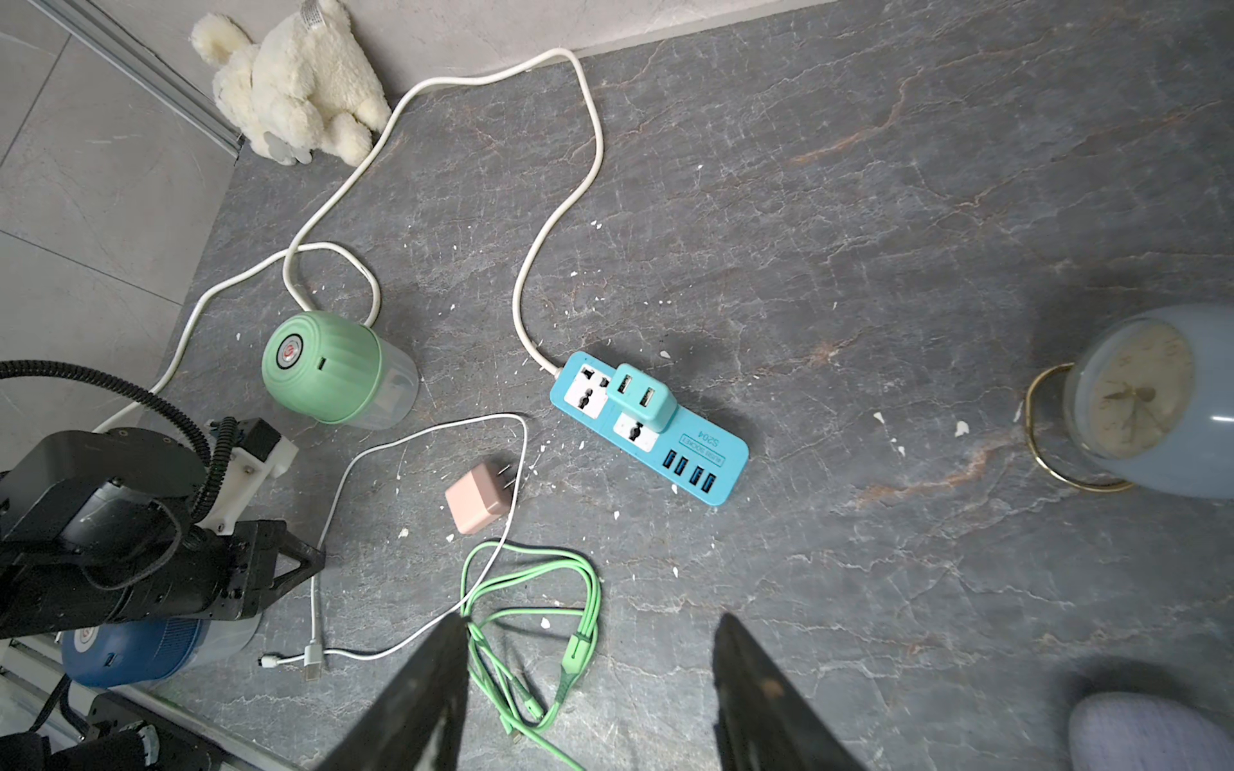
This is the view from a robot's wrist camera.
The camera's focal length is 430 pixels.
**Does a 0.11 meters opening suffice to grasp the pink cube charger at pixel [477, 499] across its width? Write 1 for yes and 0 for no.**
1

